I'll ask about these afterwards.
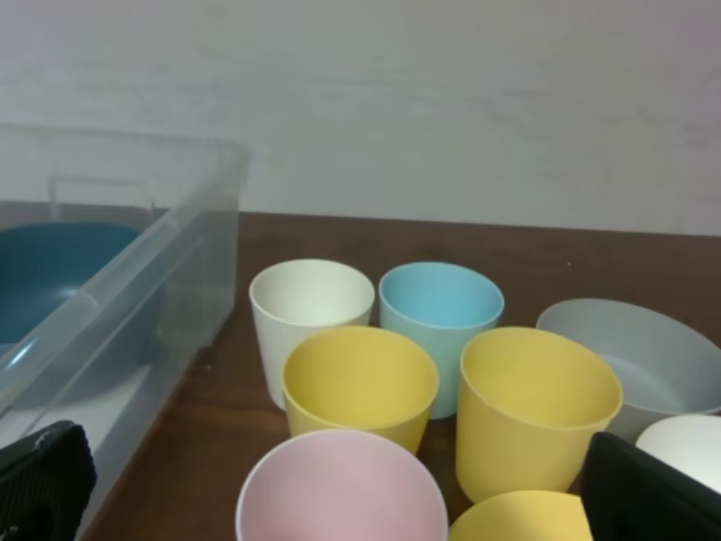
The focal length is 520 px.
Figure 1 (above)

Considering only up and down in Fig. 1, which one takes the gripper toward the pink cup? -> Down.
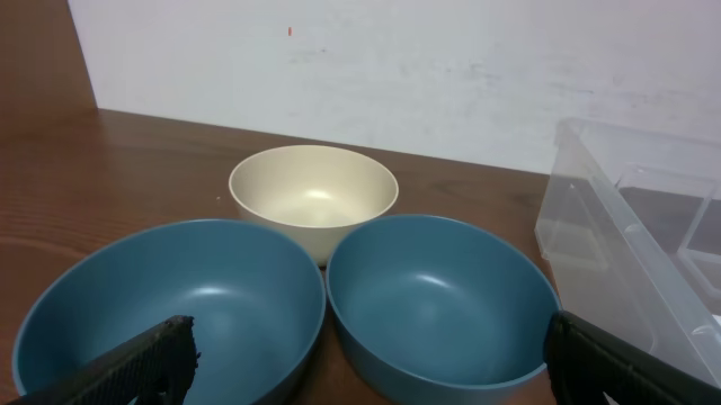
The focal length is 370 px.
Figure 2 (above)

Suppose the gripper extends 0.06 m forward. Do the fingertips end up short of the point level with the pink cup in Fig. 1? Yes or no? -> Yes.
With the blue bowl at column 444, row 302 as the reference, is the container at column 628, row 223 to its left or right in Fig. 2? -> Right.
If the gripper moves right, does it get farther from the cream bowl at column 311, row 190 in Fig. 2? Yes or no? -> Yes.
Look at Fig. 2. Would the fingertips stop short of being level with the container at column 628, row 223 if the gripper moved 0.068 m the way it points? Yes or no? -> Yes.
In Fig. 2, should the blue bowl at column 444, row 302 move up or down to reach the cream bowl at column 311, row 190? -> Up.
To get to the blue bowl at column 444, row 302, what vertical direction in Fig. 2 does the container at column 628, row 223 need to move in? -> Down.
